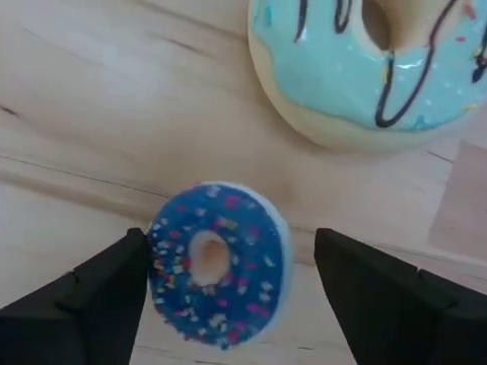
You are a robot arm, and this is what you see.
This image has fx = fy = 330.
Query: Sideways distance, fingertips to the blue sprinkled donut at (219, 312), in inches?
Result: Left by 0.2 inches.
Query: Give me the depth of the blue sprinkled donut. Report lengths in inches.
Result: Approximately 3.7 inches.
